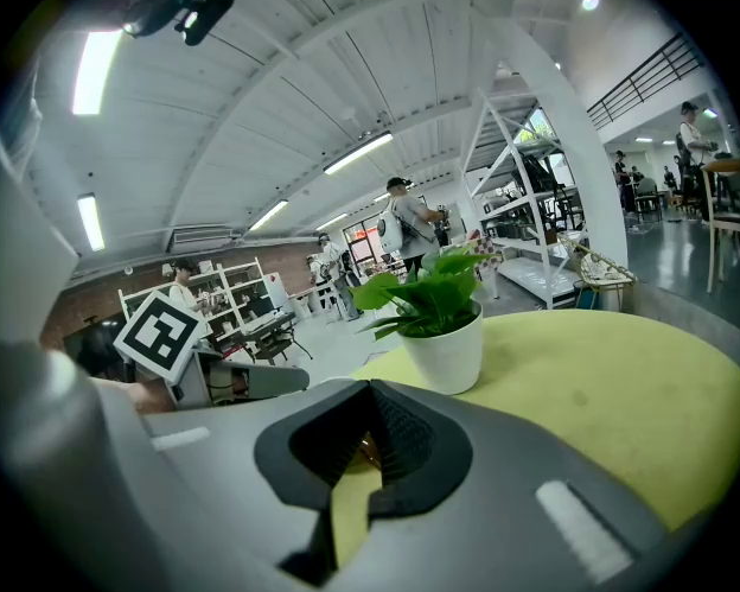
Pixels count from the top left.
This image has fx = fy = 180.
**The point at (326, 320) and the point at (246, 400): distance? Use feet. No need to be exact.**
12

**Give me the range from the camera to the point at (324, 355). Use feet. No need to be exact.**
7

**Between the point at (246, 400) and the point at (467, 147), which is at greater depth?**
point at (467, 147)

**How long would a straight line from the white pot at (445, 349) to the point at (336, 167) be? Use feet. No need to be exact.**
10

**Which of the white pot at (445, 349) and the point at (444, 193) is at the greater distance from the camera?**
point at (444, 193)

